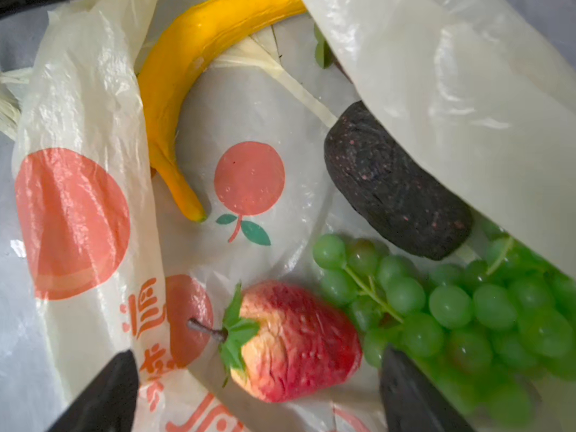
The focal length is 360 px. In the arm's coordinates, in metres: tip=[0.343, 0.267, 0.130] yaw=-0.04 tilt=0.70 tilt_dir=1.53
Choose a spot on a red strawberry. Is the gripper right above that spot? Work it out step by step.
Red strawberry: pixel (293, 342)
Where the gripper would land: (253, 321)
Offset right in the picture ≈ 0.018 m
Offset up in the picture ≈ -0.009 m
Picture right, in the arm's axes = (cos(yaw), sin(yaw)) = (cos(-0.04), sin(-0.04)) = (0.999, -0.040)
Picture up, in the arm's axes = (-sin(yaw), cos(yaw)) = (0.040, 0.999)
Move = offset right · picture right + offset up · picture up = 0.018 · (0.999, -0.040) + (-0.009) · (0.040, 0.999) = (0.018, -0.010) m
Goal = tip + move = (0.343, 0.267) + (0.018, -0.010) = (0.361, 0.257) m
Distance to move = √(0.018² + (-0.010)²) = 0.021 m
Lined up (within 0.02 m)? 0.021 ≥ 0.02, so no
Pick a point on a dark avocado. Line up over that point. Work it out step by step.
Dark avocado: pixel (393, 181)
Where the gripper would land: (253, 321)
Offset right in the picture ≈ 0.068 m
Offset up in the picture ≈ 0.059 m
Picture right, in the arm's axes = (cos(yaw), sin(yaw)) = (cos(-0.04), sin(-0.04)) = (0.999, -0.040)
Picture up, in the arm's axes = (-sin(yaw), cos(yaw)) = (0.040, 0.999)
Move = offset right · picture right + offset up · picture up = 0.068 · (0.999, -0.040) + 0.059 · (0.040, 0.999) = (0.070, 0.056) m
Goal = tip + move = (0.343, 0.267) + (0.070, 0.056) = (0.413, 0.323) m
Distance to move = √(0.070² + 0.056²) = 0.090 m
Lined up already (within 0.02 m)? 0.090 ≥ 0.02, so no
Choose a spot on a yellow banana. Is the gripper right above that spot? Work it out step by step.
Yellow banana: pixel (208, 41)
Where the gripper would land: (253, 321)
Offset right in the picture ≈ -0.026 m
Offset up in the picture ≈ 0.141 m
Picture right, in the arm's axes = (cos(yaw), sin(yaw)) = (cos(-0.04), sin(-0.04)) = (0.999, -0.040)
Picture up, in the arm's axes = (-sin(yaw), cos(yaw)) = (0.040, 0.999)
Move = offset right · picture right + offset up · picture up = -0.026 · (0.999, -0.040) + 0.141 · (0.040, 0.999) = (-0.020, 0.142) m
Goal = tip + move = (0.343, 0.267) + (-0.020, 0.142) = (0.323, 0.409) m
Distance to move = √((-0.020)² + 0.142²) = 0.143 m
Lined up (within 0.02 m)? 0.143 ≥ 0.02, so no
